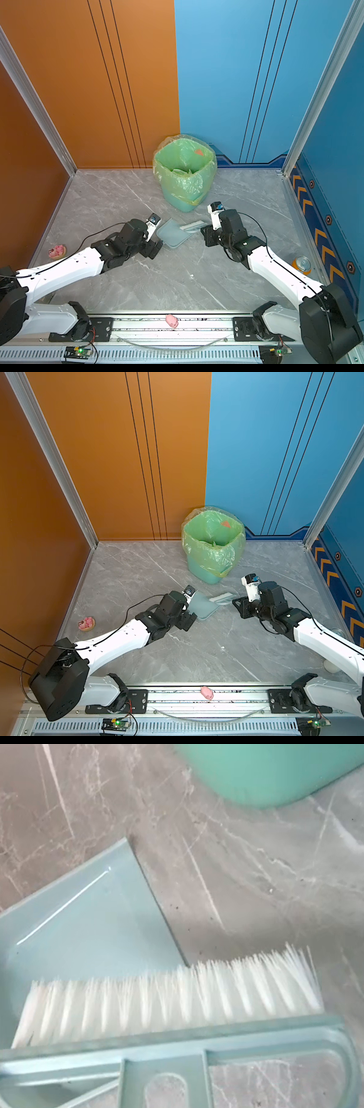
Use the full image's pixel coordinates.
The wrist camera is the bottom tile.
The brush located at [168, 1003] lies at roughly 5.8 inches from the camera.
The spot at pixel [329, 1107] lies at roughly 8.2 inches from the camera.
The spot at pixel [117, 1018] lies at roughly 5.7 inches from the camera.
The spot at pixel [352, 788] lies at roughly 10.3 inches from the camera.
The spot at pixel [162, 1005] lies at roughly 5.8 inches from the camera.
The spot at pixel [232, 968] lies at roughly 6.4 inches from the camera.
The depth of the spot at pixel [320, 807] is 10.4 inches.
